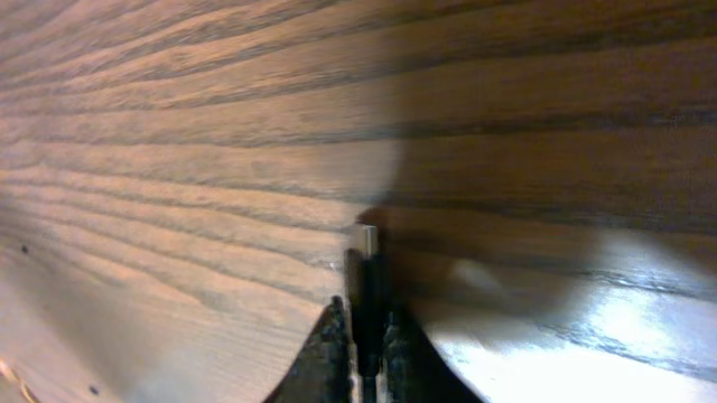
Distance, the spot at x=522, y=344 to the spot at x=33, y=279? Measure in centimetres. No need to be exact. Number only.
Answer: 33
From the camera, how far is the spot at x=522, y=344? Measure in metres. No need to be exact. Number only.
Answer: 0.08
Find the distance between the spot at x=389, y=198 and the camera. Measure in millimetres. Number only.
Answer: 81
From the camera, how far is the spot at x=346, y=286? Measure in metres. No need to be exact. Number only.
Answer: 0.10
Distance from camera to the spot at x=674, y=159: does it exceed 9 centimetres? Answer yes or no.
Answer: No
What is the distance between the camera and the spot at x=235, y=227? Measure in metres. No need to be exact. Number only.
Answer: 0.11
